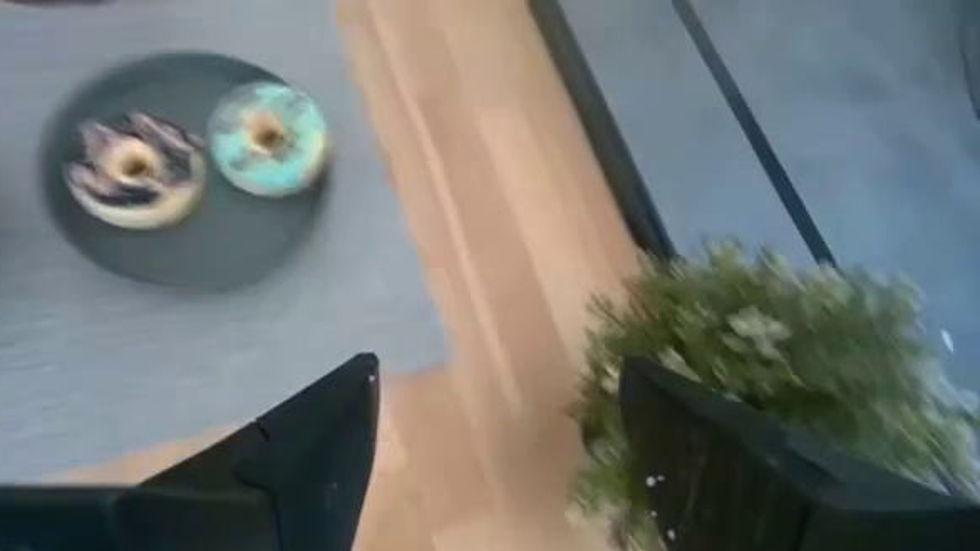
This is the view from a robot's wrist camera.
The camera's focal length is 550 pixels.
Is the robot hand farther left than the chocolate-and-white donut at (133, 168)?
(a) No (b) Yes
Answer: (a)
Is the tool center point of the end effector to the right of the green donut at (267, 138)?
(a) Yes (b) No
Answer: (a)
